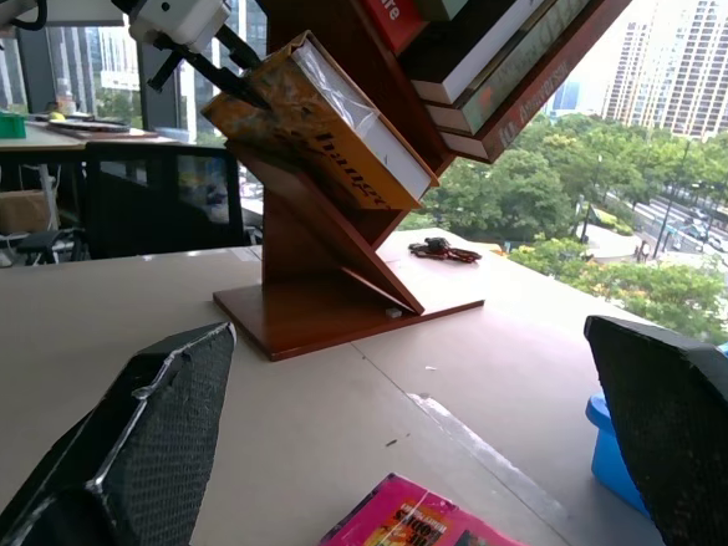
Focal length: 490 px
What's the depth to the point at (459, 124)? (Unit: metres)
Around 0.415 metres

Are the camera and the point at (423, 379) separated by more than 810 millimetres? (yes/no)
No

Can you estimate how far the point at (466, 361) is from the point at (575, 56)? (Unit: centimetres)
Around 29.4 centimetres

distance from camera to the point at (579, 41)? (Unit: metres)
Around 0.422 metres

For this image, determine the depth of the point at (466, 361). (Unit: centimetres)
Around 48.5 centimetres

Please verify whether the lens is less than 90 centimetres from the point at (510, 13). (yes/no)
Yes

